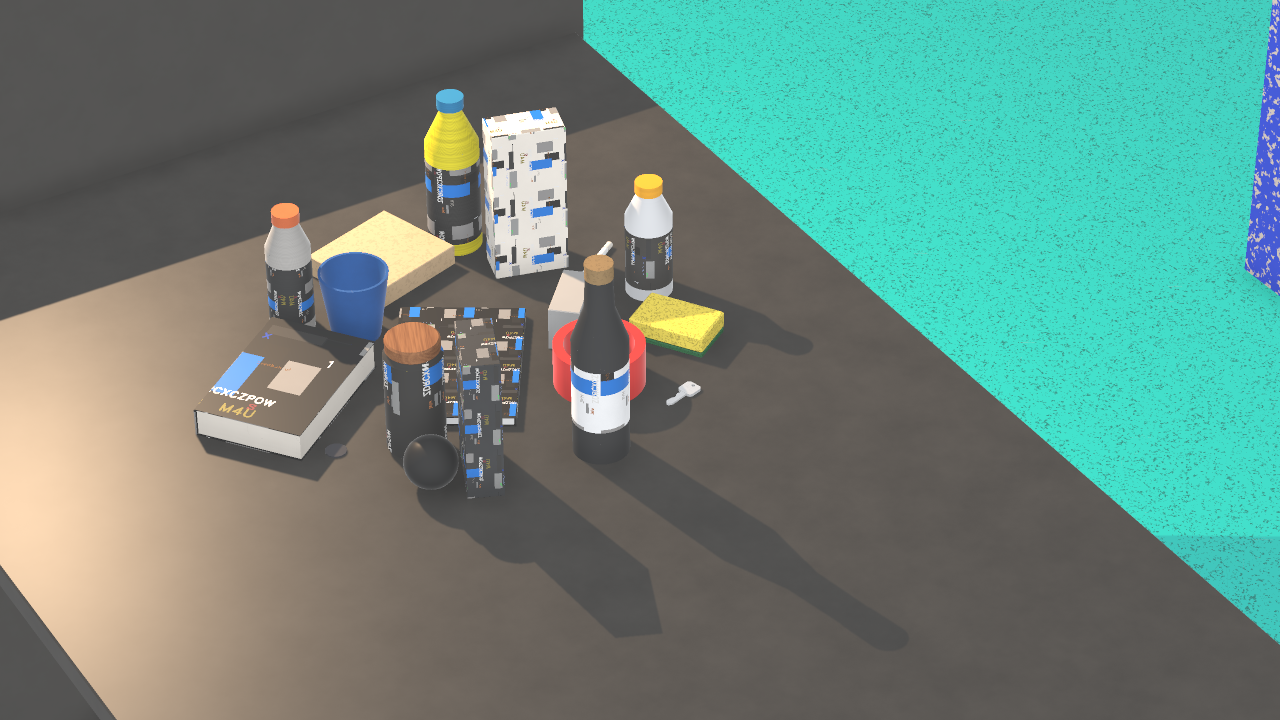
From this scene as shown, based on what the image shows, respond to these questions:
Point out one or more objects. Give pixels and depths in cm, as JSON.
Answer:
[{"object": "bottle", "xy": [453, 176], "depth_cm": 422.6}, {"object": "sponge", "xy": [678, 324], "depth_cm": 413.4}]

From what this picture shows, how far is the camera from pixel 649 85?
6.060 m

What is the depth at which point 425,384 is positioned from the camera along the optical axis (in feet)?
12.868

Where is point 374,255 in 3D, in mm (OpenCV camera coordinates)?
(-285, -112, 4150)

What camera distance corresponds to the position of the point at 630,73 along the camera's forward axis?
19.978 ft

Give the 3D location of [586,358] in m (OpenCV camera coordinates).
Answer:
(-0.054, -0.002, 3.902)

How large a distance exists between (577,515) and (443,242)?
48.3 centimetres

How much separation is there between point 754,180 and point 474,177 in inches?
64.42

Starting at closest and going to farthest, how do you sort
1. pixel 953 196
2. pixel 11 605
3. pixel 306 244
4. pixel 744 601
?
pixel 744 601 → pixel 306 244 → pixel 11 605 → pixel 953 196

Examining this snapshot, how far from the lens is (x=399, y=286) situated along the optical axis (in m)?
4.213

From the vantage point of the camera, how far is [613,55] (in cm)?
613.4

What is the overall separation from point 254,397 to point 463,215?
1.223 feet

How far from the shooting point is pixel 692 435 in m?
4.017

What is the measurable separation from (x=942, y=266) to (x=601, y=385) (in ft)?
5.917

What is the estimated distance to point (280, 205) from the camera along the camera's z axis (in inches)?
161.55

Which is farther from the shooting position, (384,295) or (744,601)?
(384,295)

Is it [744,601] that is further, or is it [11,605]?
[11,605]

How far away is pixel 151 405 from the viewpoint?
4065 millimetres
